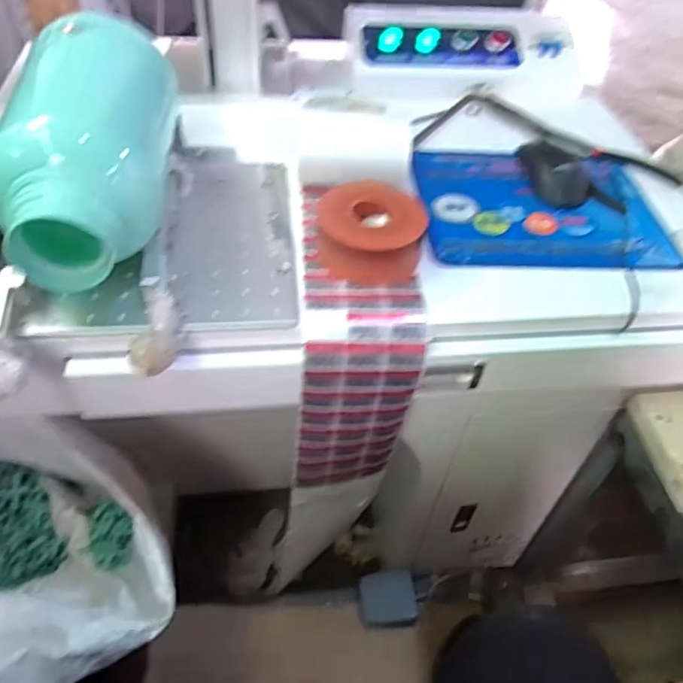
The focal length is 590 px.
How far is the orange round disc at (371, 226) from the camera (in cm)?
54.7
